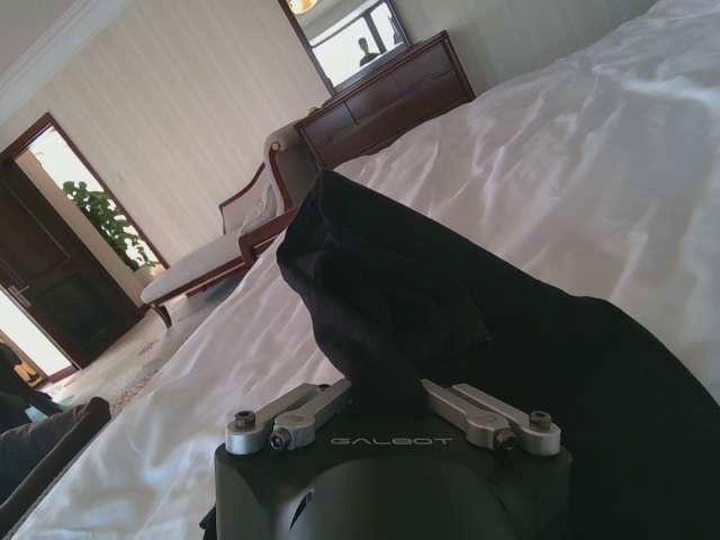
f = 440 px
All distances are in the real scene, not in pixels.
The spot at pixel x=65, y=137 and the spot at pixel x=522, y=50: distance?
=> About 3.91 m
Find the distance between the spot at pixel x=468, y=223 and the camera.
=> About 0.59 m
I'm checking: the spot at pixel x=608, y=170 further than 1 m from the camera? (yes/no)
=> No
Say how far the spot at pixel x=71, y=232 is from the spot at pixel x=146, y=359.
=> About 2.00 m
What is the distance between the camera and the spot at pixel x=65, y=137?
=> About 3.98 m
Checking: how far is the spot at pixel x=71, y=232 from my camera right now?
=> About 4.44 m
